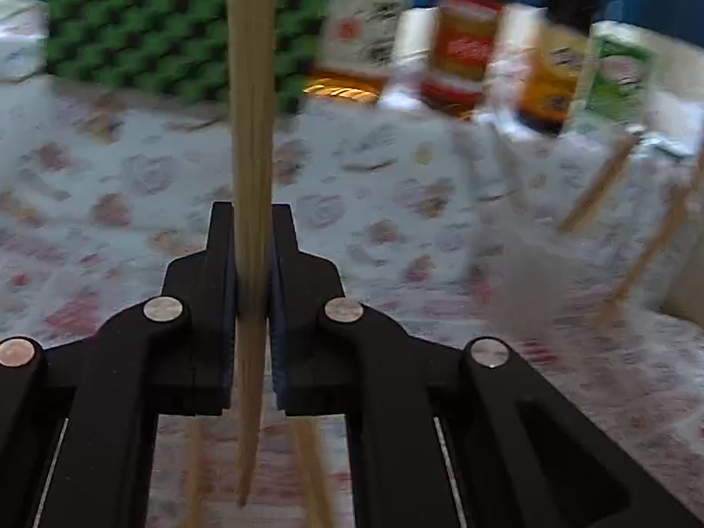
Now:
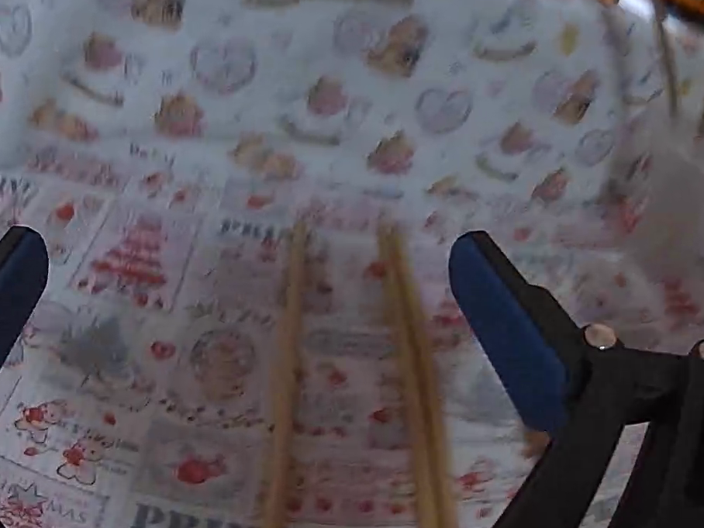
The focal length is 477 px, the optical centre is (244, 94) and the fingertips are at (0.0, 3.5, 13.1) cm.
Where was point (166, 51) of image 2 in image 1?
[105, 159]
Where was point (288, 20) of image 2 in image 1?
[200, 142]
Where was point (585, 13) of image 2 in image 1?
[438, 132]
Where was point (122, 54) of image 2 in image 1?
[71, 159]
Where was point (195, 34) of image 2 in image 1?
[129, 148]
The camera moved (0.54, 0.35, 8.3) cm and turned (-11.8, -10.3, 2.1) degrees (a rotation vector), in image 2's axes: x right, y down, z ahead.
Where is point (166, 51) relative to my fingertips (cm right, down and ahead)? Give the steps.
Same point in image 1: (105, 159)
Lens distortion: too large to triangulate
Depth ~ 26.0 cm
Right of the camera = (x - centre x) * depth / focal length = (166 - 244) * 26.0 / 477 = -4.3 cm
Down from the camera = (y - centre y) * depth / focal length = (51 - 94) * 26.0 / 477 = -2.3 cm
From the fingertips = (right, down, depth) - fingertips = (-4.3, -2.3, 26.0) - (0.0, 3.5, 13.1) = (-4.3, -5.8, 12.9) cm
Would closing now pinch that exact spot? no
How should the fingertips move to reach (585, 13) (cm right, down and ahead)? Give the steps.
Same point in image 1: (438, 132)
Lens distortion: too large to triangulate
Depth ~ 22.5 cm
Right of the camera ~ 20.1 cm
Down from the camera ~ -4.7 cm
From the fingertips = (right, down, depth) - fingertips = (20.1, -4.7, 22.5) - (0.0, 3.5, 13.1) = (20.1, -8.2, 9.4) cm
Would closing now pinch that exact spot? no
